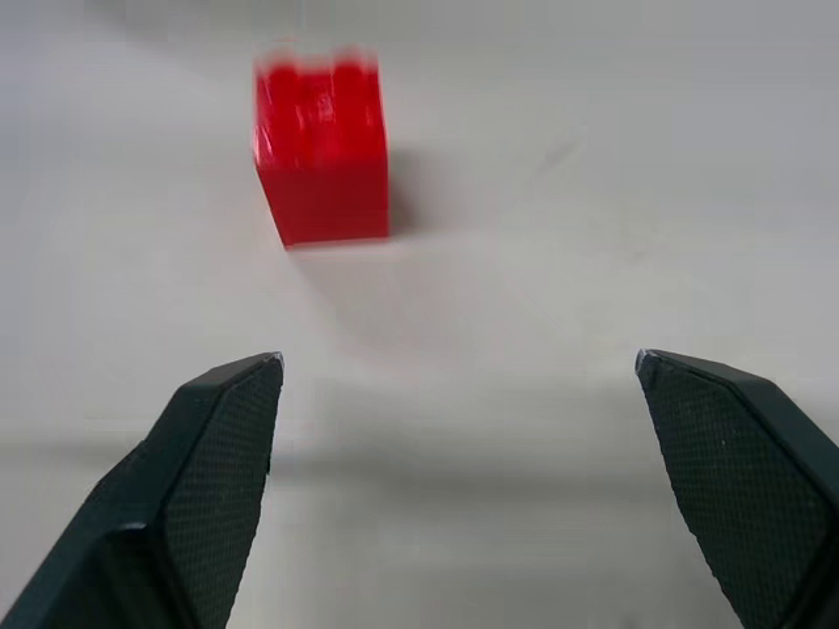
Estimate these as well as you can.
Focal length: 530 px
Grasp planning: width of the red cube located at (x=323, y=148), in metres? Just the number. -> 0.029
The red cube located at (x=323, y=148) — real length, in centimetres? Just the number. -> 4.3
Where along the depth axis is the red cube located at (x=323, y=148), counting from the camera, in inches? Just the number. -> 4.5
